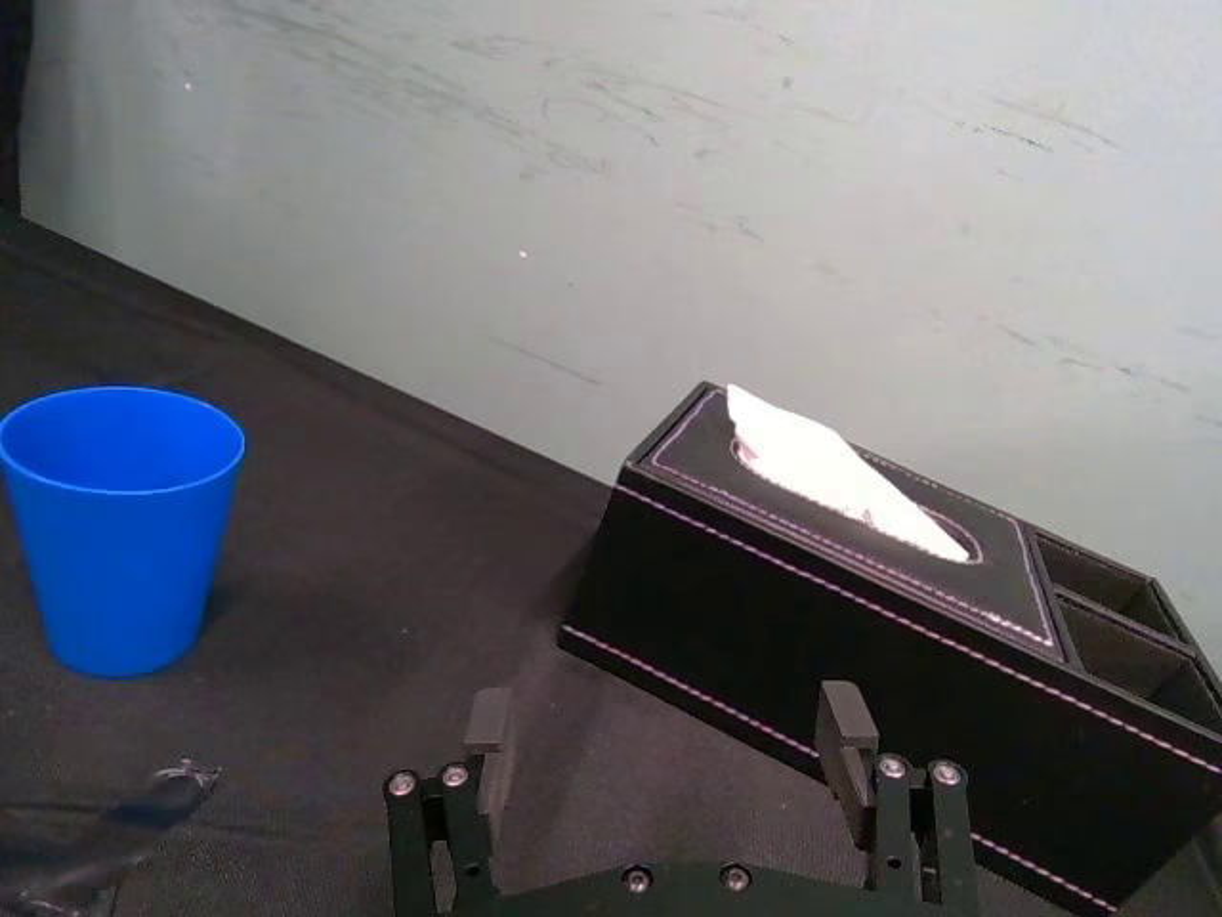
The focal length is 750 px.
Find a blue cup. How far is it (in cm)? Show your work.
Position in the image: (121, 476)
Endpoints: (122, 388), (122, 675)
Apparent size = 675 - 388 = 287 px
Actual size ≈ 9.5 cm
Distance = focal length · actual size / apparent size = 750 · 9.5 / 287 = 24.8 cm
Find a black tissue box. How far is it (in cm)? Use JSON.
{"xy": [1037, 663], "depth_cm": 25.5}
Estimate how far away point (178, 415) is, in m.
0.255
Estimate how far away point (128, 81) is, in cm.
77.4
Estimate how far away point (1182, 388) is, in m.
0.551
